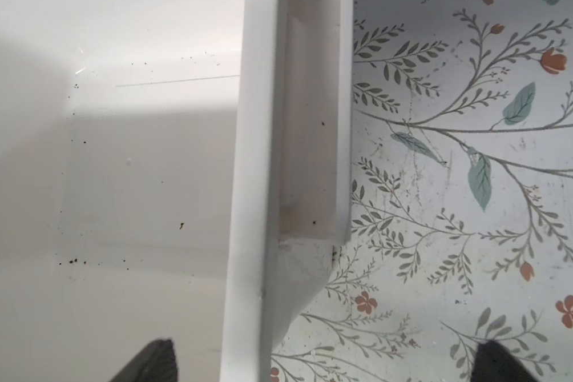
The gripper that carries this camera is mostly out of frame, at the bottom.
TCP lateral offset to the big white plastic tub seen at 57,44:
23.4 centimeters left.
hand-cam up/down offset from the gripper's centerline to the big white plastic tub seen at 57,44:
0.8 centimeters up.
